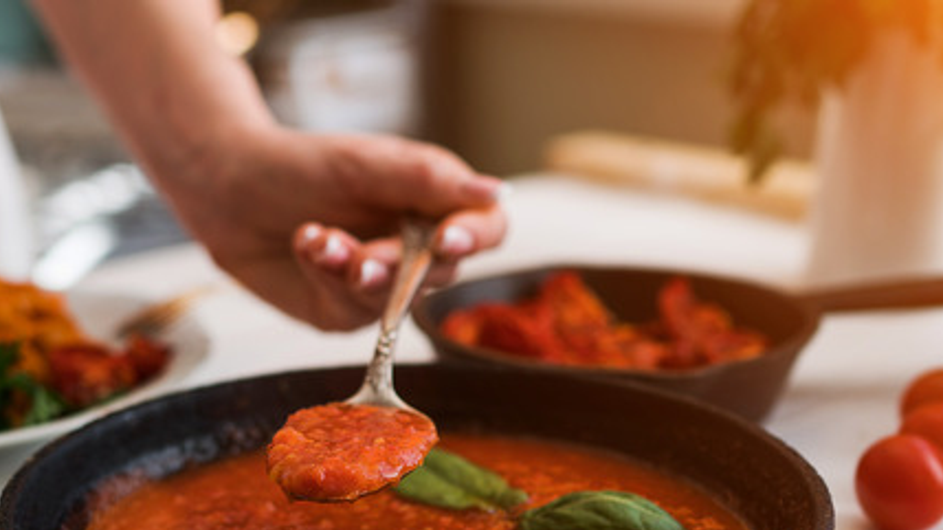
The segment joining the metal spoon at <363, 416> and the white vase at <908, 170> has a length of 396 millimeters.
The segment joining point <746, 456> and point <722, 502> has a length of 19 millimeters.
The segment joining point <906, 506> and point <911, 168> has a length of 307 millimeters.
